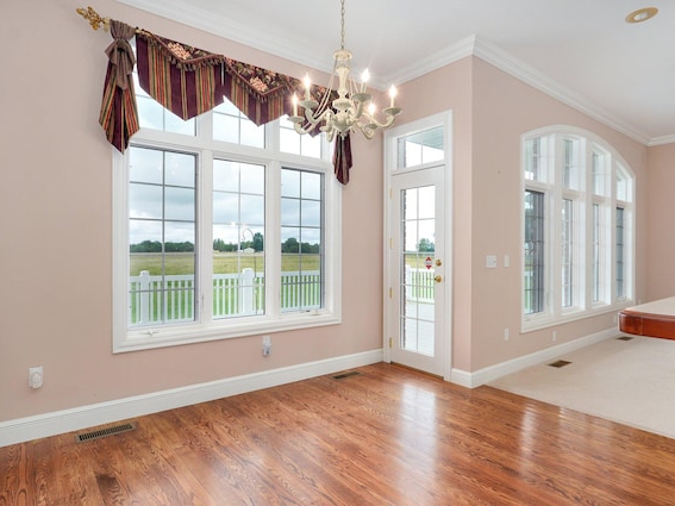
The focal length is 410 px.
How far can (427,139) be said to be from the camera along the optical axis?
4327 millimetres

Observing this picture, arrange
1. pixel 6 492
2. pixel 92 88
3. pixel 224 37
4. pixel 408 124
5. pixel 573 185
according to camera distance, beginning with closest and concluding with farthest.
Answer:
pixel 6 492 < pixel 92 88 < pixel 224 37 < pixel 408 124 < pixel 573 185

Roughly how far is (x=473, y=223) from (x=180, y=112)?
8.79ft

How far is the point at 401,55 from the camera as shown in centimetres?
403

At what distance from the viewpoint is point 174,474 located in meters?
2.29

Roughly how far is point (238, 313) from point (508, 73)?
11.7 ft

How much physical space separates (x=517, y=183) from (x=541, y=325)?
1.60 meters

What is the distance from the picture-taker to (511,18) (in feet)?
11.2

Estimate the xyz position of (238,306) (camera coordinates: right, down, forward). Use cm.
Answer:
(-90, 48, 371)

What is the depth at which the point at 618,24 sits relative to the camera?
353cm

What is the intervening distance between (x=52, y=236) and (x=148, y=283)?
28.8 inches

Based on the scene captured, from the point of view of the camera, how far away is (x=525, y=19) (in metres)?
3.42

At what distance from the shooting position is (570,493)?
7.05 feet

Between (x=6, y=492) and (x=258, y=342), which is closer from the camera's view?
(x=6, y=492)

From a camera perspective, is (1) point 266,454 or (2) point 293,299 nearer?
(1) point 266,454

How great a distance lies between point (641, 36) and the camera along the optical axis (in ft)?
12.3

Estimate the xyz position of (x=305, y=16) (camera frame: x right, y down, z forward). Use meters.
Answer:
(-0.26, -1.91, 3.32)

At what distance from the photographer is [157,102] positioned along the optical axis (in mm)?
3130

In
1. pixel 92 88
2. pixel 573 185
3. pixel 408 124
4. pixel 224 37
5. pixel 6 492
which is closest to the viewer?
pixel 6 492

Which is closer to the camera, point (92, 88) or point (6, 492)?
point (6, 492)

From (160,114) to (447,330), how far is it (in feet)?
10.4

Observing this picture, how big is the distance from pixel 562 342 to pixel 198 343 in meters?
4.19

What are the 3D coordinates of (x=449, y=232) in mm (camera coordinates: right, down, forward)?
(1073, -195, 3982)
